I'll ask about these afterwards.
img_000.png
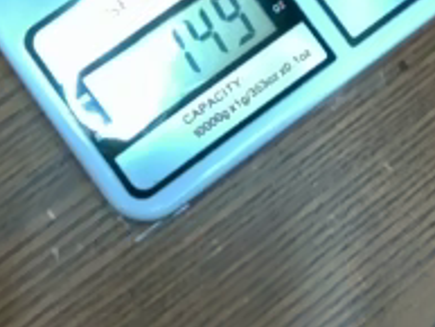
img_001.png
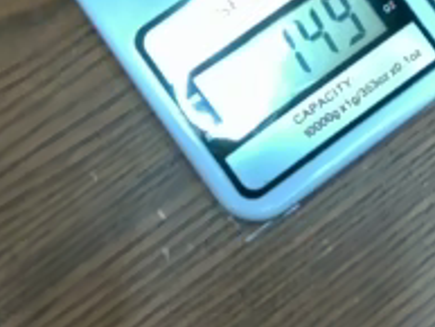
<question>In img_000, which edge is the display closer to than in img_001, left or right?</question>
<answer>Left.</answer>
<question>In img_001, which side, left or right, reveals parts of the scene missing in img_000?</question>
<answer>Left.</answer>
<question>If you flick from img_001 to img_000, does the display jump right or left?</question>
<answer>Left.</answer>
